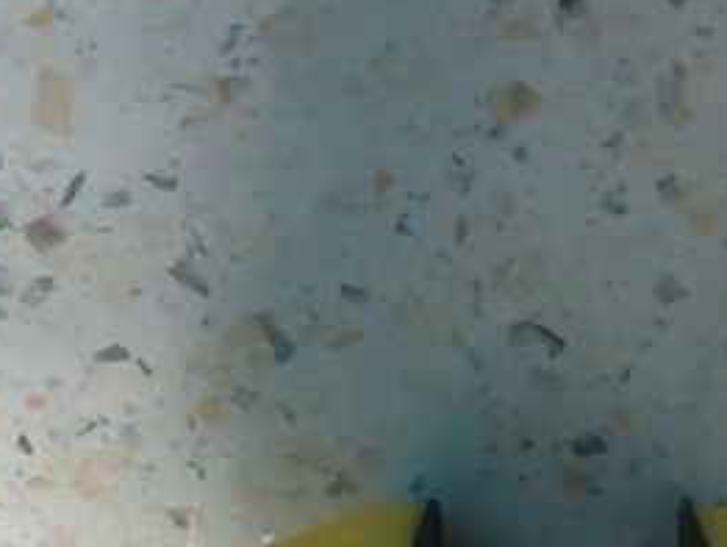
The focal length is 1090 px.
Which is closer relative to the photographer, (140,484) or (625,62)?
(625,62)

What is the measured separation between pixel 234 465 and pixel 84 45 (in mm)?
38

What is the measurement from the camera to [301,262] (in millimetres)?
91

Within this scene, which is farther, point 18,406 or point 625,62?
point 18,406

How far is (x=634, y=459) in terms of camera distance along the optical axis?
0.091m

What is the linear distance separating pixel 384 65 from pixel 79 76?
25 millimetres

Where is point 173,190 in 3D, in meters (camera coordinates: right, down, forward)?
(-0.015, -0.007, 0.091)

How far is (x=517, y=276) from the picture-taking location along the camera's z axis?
0.087 meters

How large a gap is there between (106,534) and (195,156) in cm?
3.7

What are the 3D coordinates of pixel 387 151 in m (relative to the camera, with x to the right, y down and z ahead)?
(0.002, -0.010, 0.086)

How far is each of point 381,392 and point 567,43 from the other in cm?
3.3

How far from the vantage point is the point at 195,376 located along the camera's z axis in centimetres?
9.7

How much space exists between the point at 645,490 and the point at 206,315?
40 millimetres

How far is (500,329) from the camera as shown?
3.51 inches

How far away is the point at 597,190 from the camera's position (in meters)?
0.083

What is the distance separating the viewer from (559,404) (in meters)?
0.090

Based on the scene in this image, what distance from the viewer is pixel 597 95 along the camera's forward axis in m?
0.080

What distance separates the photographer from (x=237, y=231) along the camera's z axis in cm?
9.1

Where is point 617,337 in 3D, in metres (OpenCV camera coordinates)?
(0.021, 0.005, 0.087)
